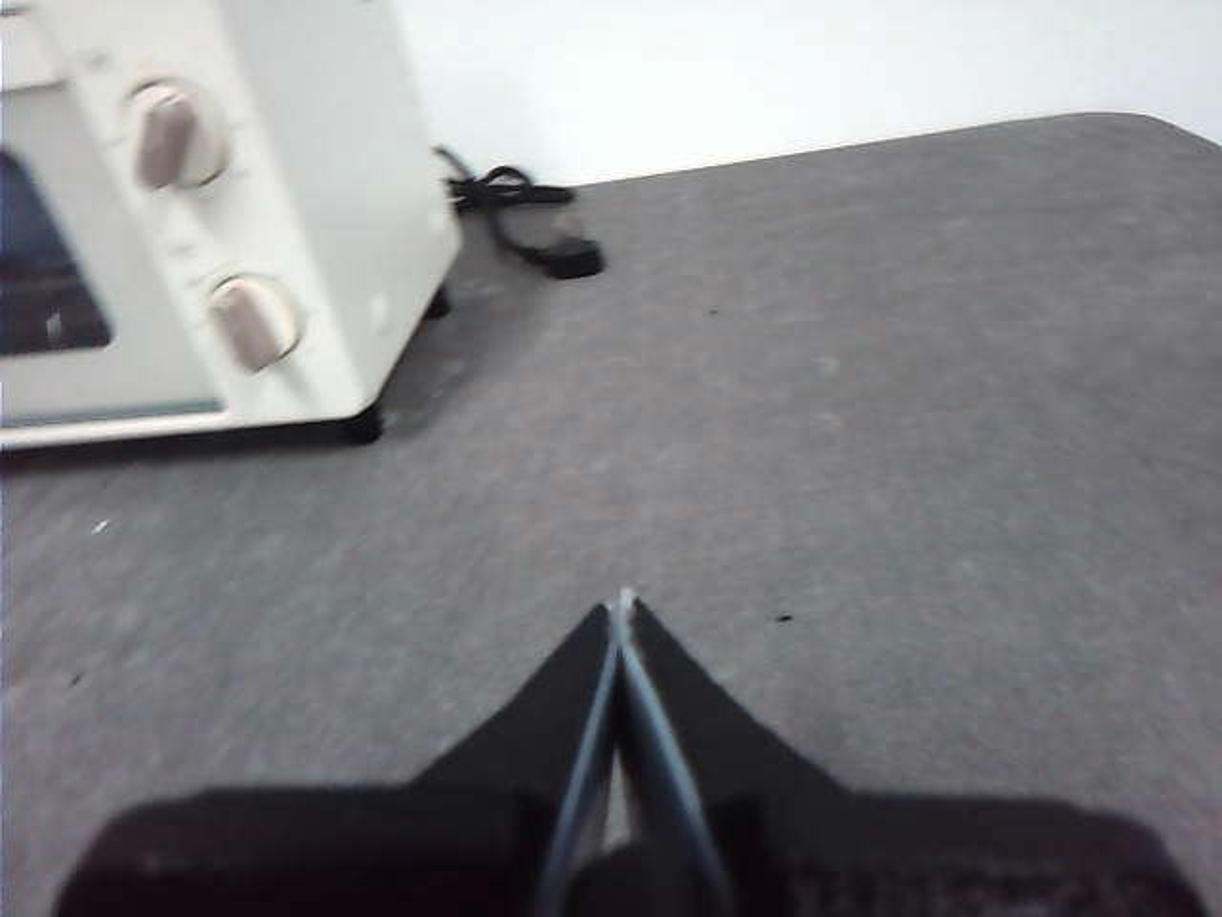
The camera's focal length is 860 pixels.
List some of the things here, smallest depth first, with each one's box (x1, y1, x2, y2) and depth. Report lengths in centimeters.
1. white toaster oven: [0, 0, 458, 447], 33.0 cm
2. black power cord: [435, 147, 605, 279], 55.9 cm

